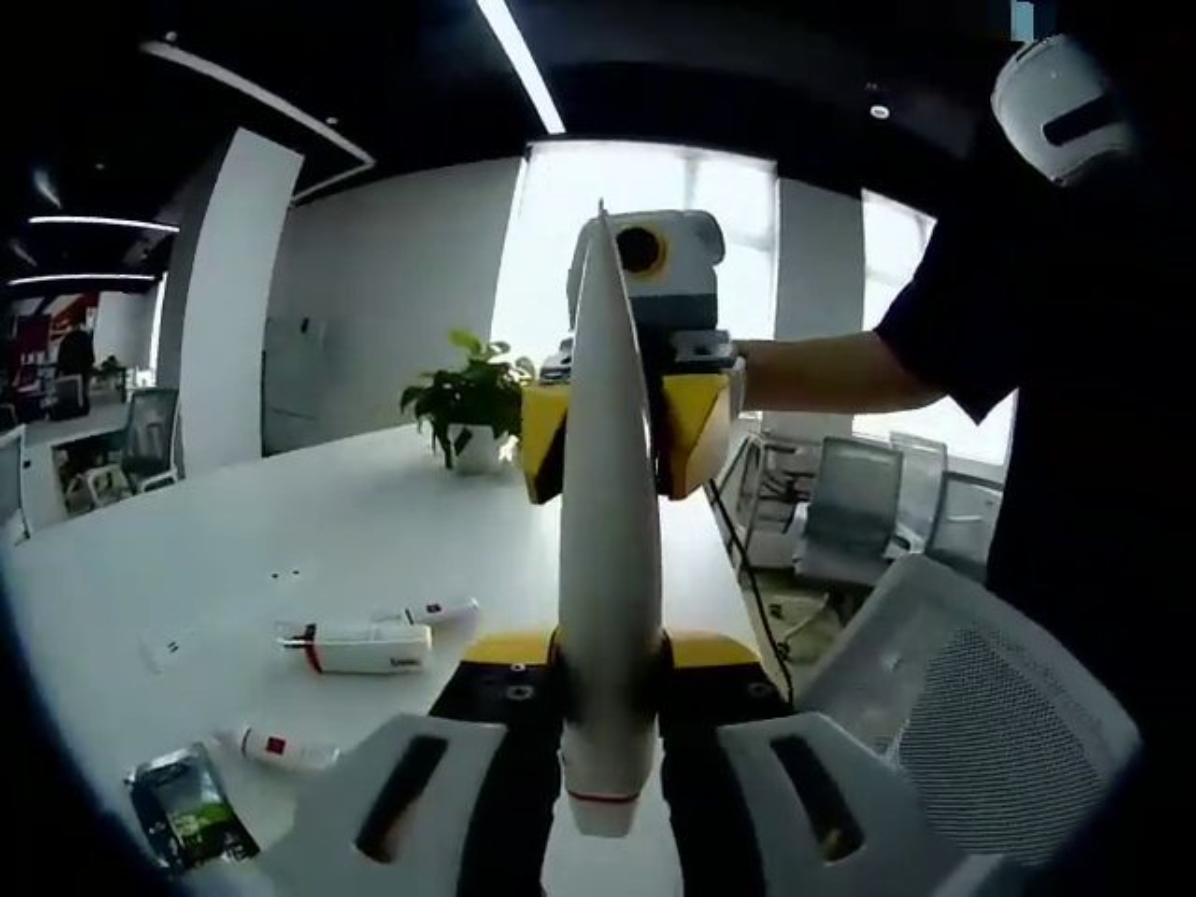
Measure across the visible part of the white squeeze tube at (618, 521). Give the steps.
Physical size ≈ 2.3 cm
Opposite edges: (561, 521), (656, 521)
Size in the image = 656 − 561 = 95 px
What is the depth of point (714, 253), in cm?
18.7
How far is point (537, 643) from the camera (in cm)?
9.6
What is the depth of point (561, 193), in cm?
225.4
